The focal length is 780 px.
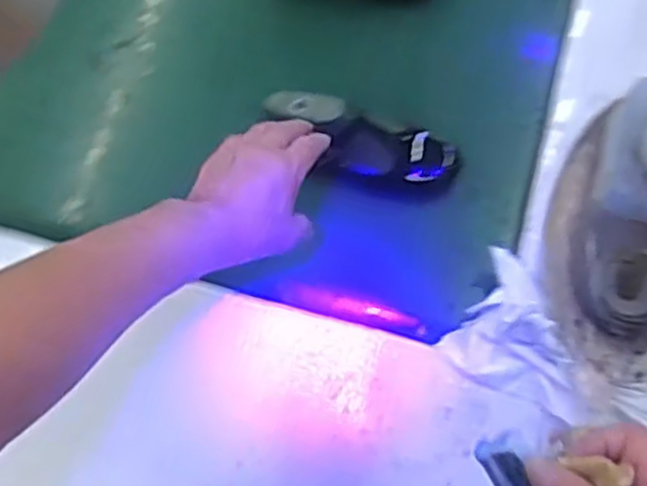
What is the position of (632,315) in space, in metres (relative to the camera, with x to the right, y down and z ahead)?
(0.282, 0.066, 0.686)

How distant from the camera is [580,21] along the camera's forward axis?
0.802 m

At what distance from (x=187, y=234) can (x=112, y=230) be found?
0.052 meters

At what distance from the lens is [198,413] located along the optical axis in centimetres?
72.8

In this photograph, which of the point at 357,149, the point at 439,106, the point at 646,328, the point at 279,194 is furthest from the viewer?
the point at 439,106

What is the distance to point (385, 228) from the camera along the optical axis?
831 mm

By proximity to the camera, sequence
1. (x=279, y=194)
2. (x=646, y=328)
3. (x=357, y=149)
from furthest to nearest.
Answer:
1. (x=357, y=149)
2. (x=646, y=328)
3. (x=279, y=194)

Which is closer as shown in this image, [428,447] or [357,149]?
[428,447]

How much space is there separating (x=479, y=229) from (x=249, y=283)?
0.864 feet

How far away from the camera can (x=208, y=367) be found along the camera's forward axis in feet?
2.411

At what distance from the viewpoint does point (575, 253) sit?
0.717 m

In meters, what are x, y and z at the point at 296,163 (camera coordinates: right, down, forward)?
(-0.021, -0.065, 0.631)

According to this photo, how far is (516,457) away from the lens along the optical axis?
464mm

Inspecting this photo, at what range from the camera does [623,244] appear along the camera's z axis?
2.248ft

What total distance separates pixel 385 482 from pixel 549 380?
0.564 ft

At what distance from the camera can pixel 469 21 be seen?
860 mm

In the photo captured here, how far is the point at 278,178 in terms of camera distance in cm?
61.6

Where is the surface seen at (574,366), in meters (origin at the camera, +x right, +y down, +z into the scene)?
(0.226, 0.111, 0.687)

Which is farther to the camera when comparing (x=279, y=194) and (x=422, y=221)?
(x=422, y=221)

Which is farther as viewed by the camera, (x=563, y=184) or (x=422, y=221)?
(x=422, y=221)

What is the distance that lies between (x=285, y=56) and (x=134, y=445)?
50.9 cm

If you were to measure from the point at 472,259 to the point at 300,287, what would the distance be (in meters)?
0.198

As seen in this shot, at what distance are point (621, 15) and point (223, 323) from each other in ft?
1.725
